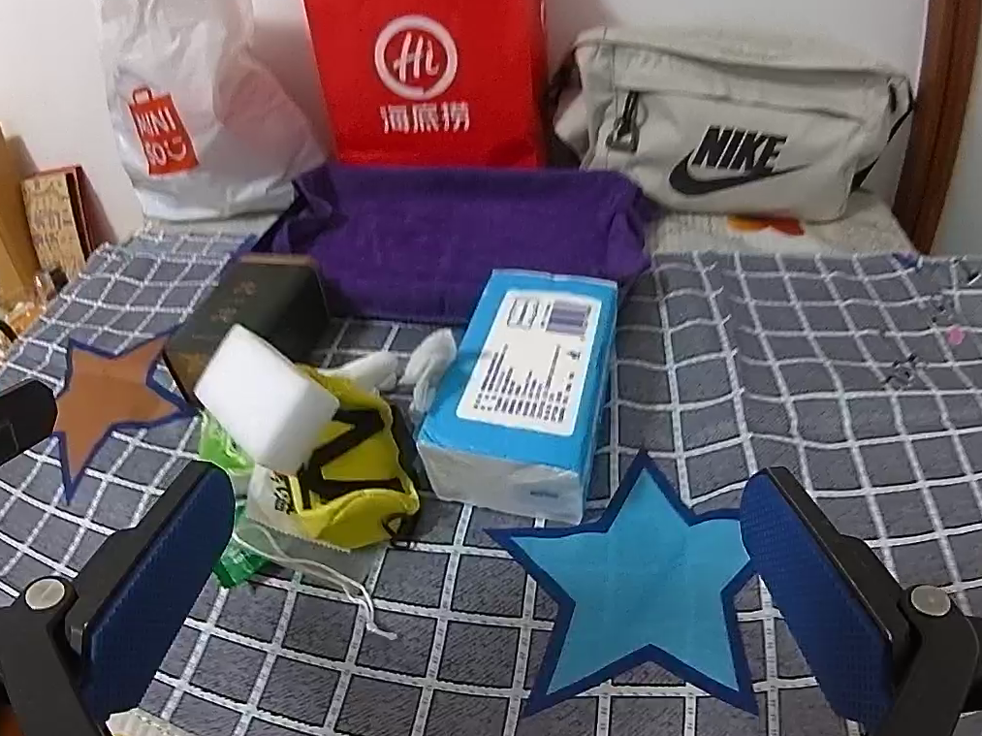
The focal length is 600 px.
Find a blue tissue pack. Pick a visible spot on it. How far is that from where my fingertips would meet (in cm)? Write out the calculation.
Where the fingertips would meet: at (493, 461), depth ≈ 12.9 cm
Blue tissue pack: at (505, 439), depth ≈ 30.2 cm
Forward = object depth - fingertip depth = 30.2 - 12.9 = 17.3 cm
Right of the fingertips ≈ 0.8 cm
Down from the fingertips ≈ 3.7 cm
Straight-line distance = √(forward² + right² + down²) = √(17.3² + 0.8² + 3.7²) = 17.7 cm
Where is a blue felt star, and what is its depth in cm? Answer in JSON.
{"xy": [646, 584], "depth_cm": 27.8}
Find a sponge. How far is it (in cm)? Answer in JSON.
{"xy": [252, 391], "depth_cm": 29.0}
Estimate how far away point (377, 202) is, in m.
0.622
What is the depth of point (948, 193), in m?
0.584
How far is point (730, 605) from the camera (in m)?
0.258
